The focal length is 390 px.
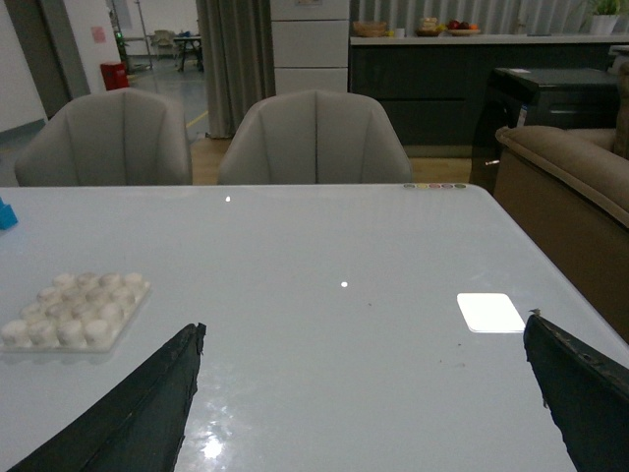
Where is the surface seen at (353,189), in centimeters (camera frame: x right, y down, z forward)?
(8.4, -11.3, 85.8)

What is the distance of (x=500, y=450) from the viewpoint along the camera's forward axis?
345mm

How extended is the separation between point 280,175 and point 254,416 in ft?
2.376

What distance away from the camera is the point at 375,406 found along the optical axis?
0.387m

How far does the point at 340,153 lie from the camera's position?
39.72 inches

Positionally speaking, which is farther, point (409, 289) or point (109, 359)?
point (409, 289)

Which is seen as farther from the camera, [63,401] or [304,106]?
[304,106]

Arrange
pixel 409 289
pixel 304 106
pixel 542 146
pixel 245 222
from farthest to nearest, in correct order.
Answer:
1. pixel 542 146
2. pixel 304 106
3. pixel 245 222
4. pixel 409 289

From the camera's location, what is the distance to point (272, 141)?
0.997 meters

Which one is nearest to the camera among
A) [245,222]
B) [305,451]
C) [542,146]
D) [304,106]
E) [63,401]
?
[305,451]

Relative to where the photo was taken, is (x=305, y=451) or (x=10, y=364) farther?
(x=10, y=364)

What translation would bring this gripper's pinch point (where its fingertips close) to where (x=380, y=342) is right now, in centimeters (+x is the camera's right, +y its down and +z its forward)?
(7.0, 9.8, 36.2)

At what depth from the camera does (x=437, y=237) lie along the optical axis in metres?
0.676

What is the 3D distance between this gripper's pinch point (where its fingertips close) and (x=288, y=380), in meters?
0.342

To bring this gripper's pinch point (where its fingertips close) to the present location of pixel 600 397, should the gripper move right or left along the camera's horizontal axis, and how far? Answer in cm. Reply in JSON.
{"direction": "right", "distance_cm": 4.8}

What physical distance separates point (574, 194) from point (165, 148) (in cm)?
120.8

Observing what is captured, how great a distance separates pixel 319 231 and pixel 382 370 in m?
0.325

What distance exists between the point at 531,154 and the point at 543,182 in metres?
0.125

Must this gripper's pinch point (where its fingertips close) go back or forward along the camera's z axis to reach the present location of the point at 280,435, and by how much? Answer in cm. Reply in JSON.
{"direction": "forward", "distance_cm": 26.0}

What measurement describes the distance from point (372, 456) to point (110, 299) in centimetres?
36.7

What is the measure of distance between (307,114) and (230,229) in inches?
17.40

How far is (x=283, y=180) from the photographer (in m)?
1.020

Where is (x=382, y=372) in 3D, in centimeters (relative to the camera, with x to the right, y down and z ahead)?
(7.3, 14.2, 42.3)

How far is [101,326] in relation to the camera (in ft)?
1.476

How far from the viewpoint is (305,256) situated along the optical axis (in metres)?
0.631

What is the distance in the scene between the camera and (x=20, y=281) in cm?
57.7

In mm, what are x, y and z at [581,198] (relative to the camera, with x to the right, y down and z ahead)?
(806, -129, 1173)
